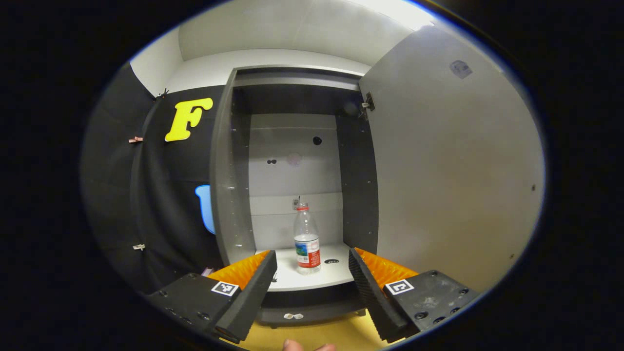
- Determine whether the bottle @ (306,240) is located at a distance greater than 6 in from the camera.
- yes
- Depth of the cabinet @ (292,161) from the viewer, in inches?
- 23.0 in
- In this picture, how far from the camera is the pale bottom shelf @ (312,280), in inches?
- 12.7 in
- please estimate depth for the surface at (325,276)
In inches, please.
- 13.4 in
